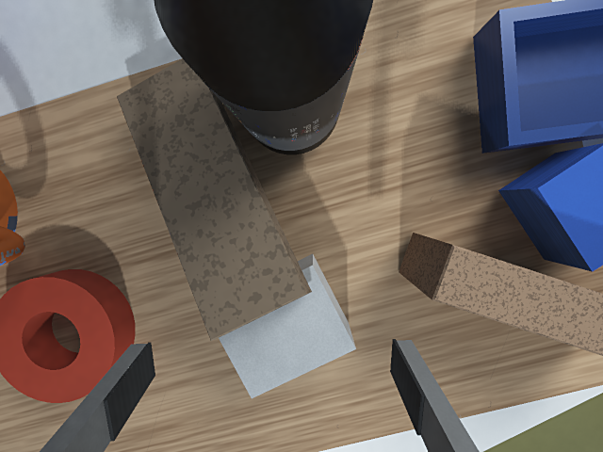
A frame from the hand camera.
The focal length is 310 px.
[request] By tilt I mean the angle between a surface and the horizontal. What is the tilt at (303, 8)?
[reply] 64°.
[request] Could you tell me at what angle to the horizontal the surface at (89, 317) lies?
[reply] 0°.
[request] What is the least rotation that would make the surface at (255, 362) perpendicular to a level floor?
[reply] 90°.
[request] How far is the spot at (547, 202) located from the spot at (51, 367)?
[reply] 26.2 centimetres.
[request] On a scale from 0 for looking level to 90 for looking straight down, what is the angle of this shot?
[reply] 85°.
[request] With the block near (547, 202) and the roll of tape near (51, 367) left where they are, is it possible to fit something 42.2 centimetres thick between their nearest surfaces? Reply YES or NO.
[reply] NO.
